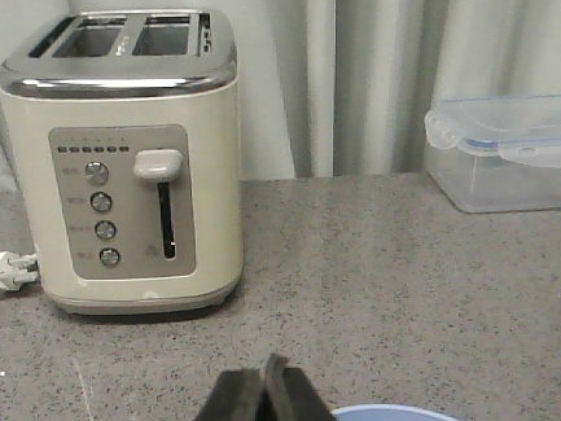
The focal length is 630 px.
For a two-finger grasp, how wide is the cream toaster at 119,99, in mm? About 143 millimetres across.
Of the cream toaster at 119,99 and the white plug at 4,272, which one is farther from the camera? The white plug is deeper.
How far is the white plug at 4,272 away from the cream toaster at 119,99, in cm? roughly 19.2 centimetres
